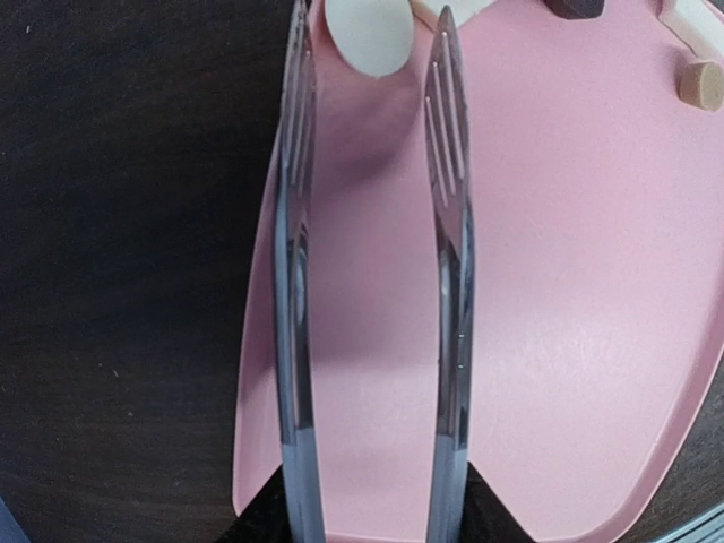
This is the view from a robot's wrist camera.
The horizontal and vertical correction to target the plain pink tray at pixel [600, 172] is 0.09 m to the right and 0.07 m up.
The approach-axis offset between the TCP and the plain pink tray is 0.07 m.
